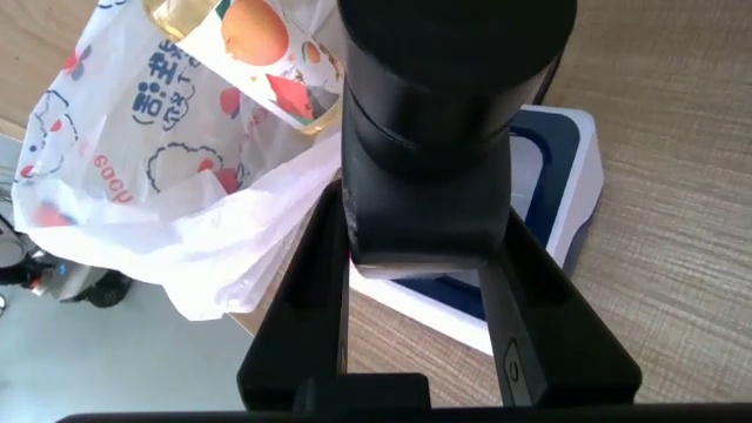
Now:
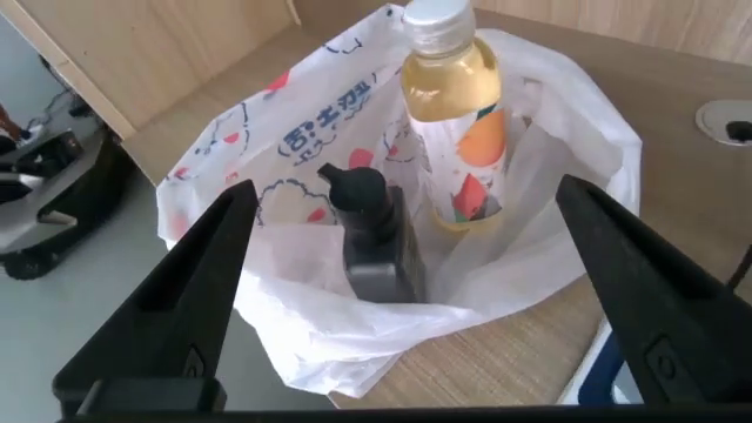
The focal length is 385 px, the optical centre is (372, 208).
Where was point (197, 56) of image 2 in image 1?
hidden
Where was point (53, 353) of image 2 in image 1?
[152, 355]
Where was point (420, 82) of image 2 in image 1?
[158, 3]
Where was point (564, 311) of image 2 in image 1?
hidden
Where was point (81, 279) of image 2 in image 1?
[150, 291]
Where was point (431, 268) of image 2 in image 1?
hidden
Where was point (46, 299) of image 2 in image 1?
[131, 316]
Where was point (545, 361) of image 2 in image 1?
hidden
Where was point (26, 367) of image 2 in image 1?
[138, 371]
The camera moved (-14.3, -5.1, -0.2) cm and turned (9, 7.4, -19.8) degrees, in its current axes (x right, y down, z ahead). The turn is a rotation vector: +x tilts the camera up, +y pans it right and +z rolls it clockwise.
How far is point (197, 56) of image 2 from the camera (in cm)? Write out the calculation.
In image 1: hidden, so can't triangulate
Estimated depth ≈ 56.5 cm
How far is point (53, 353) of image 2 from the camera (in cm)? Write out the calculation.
In image 1: (152, 355)
Lens distortion: small
With the camera's turn undone = (152, 355) rotated by (-9, -7.4, 19.8) degrees = (8, 337)
Shift in x = 8 - 53 = -45 px
Pixels from centre = 8 - 372 = -364 px
Depth = (focal length × move right - pixels from centre × move ahead) / shift = (385 × (-14.3) - (-364) × (-0.2)) / (-45) = (-5505.5 - 72.8) / (-45) = -5578.3 / (-45) = 124.0 cm
